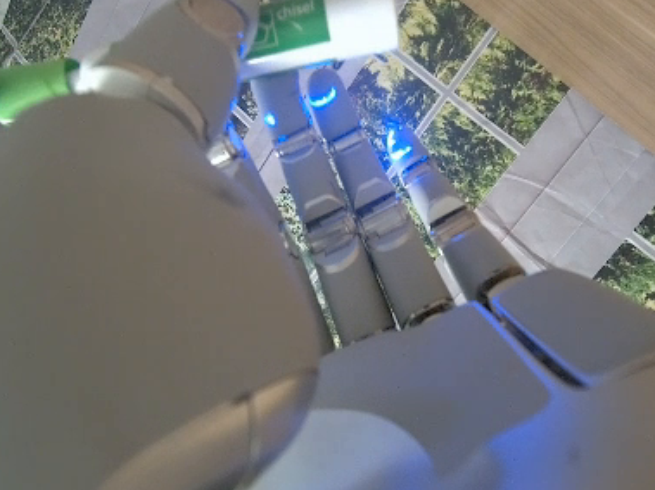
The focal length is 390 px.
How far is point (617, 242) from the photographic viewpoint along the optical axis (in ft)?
1.392

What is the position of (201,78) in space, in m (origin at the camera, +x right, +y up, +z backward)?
(-0.023, 0.028, -0.072)

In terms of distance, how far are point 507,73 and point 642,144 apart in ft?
0.563

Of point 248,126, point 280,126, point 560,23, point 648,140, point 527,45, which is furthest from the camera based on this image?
point 248,126

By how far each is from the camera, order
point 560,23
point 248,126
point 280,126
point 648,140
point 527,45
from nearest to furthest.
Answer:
1. point 280,126
2. point 560,23
3. point 648,140
4. point 527,45
5. point 248,126

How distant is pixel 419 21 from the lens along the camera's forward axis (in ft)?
1.647

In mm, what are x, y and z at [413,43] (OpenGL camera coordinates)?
(117, 248, -505)

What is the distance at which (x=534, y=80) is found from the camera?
454mm

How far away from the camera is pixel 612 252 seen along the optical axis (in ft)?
1.398

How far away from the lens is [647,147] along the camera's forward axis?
1.346ft

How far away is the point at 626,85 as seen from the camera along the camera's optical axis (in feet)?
1.144

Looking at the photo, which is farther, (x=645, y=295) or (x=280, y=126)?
(x=645, y=295)

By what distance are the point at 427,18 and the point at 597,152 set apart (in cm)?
26.5

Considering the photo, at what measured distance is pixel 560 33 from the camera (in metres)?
0.366

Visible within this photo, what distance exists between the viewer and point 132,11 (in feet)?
2.243

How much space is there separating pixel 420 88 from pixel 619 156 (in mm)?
250

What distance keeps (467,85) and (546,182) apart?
15.1 centimetres

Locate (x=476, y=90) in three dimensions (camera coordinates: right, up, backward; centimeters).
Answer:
(19.2, 18.3, -47.9)

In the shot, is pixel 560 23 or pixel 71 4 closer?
pixel 560 23

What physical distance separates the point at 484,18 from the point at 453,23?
39mm

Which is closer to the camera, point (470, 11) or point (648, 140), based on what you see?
point (648, 140)

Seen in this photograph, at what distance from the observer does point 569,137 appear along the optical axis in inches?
17.38

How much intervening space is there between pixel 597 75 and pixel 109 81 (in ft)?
1.510
